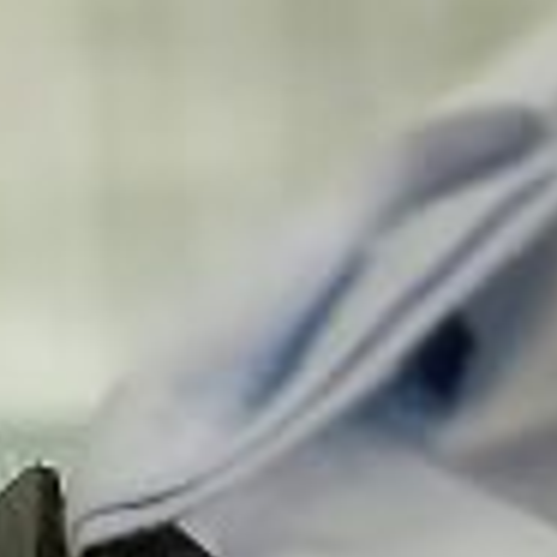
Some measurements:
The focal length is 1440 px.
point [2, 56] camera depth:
48 cm
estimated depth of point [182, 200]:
51 cm
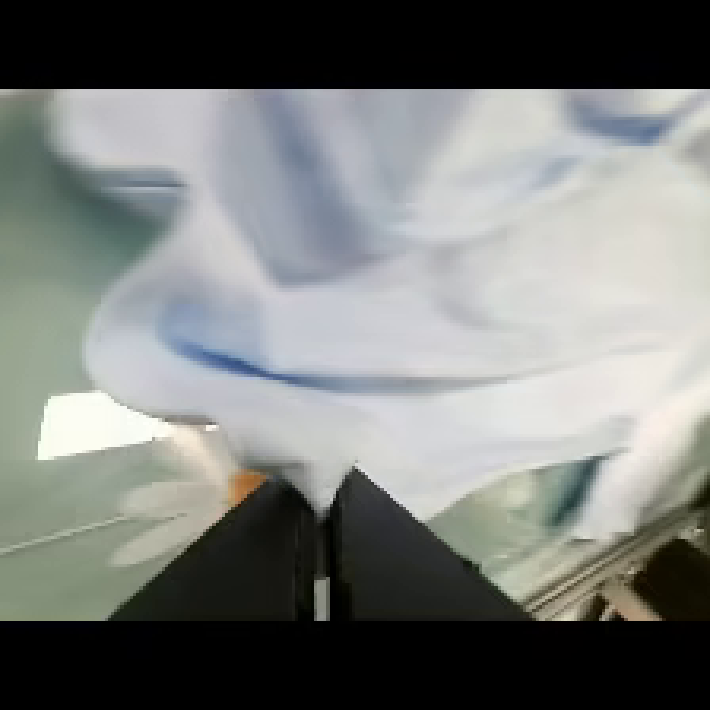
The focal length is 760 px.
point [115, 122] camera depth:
16 cm
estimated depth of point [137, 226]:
18 cm
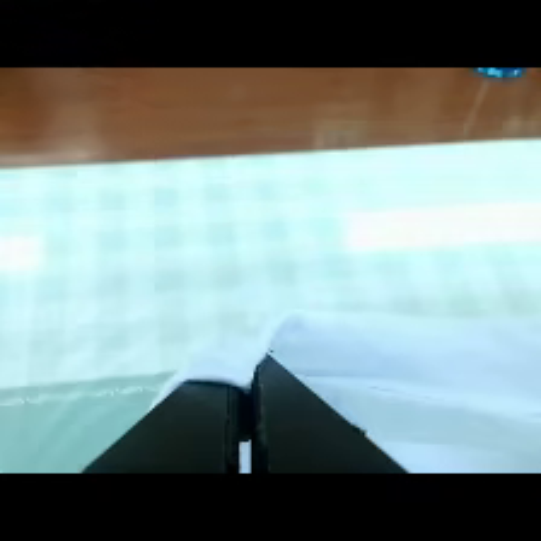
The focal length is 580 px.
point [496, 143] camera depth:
95 cm
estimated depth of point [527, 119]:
103 cm
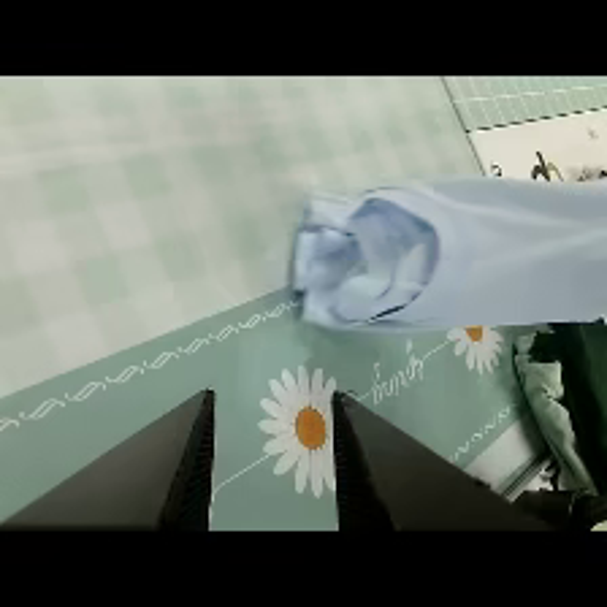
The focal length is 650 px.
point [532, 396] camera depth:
82 cm
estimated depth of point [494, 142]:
100 cm
